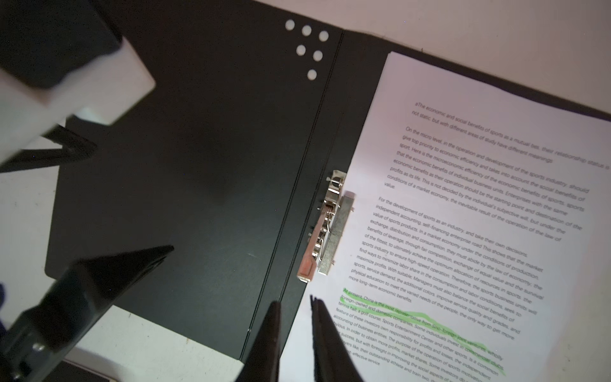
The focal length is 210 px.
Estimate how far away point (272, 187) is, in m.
0.197
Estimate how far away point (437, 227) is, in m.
0.185
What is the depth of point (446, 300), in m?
0.190
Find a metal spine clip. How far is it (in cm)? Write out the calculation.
Location: (323, 243)
Edges: (312, 278), (345, 173)
Apparent size = sqrt((345 - 312)^2 + (278 - 173)^2) = 110 px
True size: about 9.5 cm
Distance from the camera = focal length * true size / apparent size = 210 * 9.5 / 110 = 18.1 cm
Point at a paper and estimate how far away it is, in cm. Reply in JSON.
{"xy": [478, 182], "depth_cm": 17.7}
